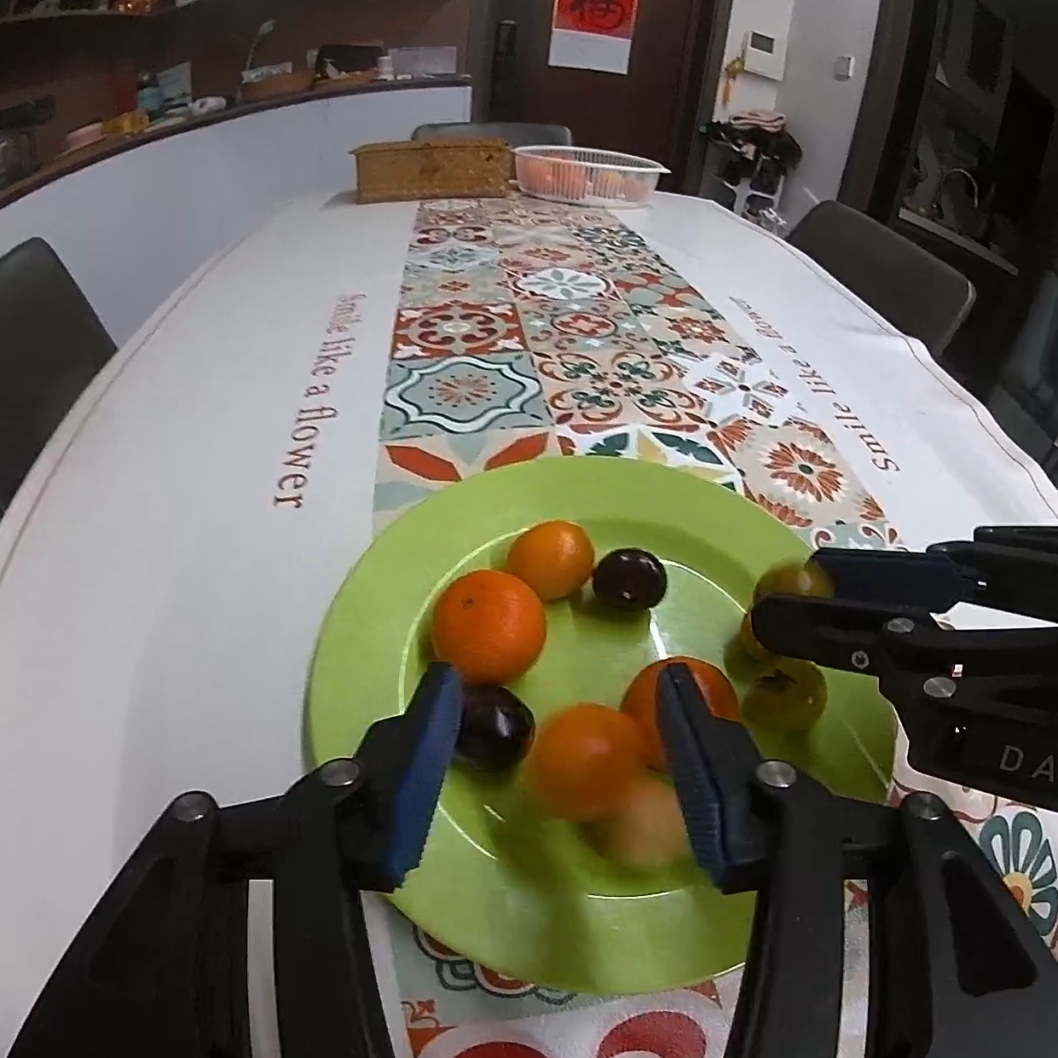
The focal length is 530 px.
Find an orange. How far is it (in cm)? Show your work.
Pixel: (485, 618)
Endpoints: (445, 589), (532, 663)
Size in pixels = √((532 - 445)² + (663 - 589)²) = 114 px
Physical size ≈ 3.9 cm
Depth = focal length · physical size / size in pixels = 530 · 3.9 / 114 = 18.1 cm
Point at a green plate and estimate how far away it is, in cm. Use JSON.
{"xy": [509, 887], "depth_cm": 13.2}
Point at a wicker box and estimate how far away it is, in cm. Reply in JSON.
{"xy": [433, 168], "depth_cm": 66.2}
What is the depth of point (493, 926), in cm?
12.0
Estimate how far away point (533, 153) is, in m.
0.767
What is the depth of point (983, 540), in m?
0.131
